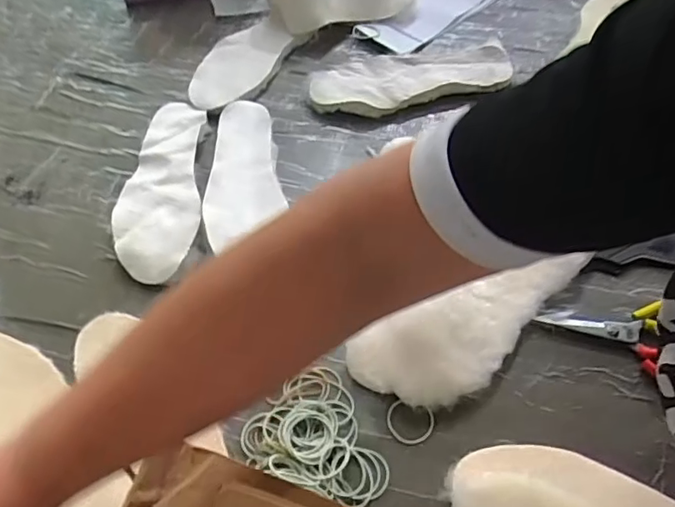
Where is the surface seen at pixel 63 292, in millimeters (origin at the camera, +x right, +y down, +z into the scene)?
(-282, 40, 572)

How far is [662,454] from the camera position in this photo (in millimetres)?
465

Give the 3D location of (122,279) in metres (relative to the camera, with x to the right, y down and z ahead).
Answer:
(-0.224, 0.027, 0.577)

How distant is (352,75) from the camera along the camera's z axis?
28.61 inches

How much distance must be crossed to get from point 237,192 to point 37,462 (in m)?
0.38

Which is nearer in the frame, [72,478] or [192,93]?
[72,478]

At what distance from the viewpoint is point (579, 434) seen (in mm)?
477

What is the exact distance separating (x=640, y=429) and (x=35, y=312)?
577 mm

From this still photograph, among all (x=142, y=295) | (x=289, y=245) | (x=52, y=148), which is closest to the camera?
(x=289, y=245)

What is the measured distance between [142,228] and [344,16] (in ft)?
1.39

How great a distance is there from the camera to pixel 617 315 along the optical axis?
54.1 cm

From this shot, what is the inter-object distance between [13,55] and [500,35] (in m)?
0.69

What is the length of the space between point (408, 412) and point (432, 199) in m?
0.28

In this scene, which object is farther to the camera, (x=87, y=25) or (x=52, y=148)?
(x=87, y=25)

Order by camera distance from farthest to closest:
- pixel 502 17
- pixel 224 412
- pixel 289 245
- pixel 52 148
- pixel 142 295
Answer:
pixel 502 17, pixel 52 148, pixel 142 295, pixel 224 412, pixel 289 245

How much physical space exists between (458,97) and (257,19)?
0.31 m

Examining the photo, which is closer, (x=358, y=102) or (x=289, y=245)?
(x=289, y=245)

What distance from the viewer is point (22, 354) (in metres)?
0.50

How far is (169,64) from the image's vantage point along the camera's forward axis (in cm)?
77.5

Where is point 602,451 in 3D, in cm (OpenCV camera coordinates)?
(22.3, 16.6, 46.5)

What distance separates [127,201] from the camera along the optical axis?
61.5 cm

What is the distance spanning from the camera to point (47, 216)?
625mm

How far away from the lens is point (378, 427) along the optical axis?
1.602 ft
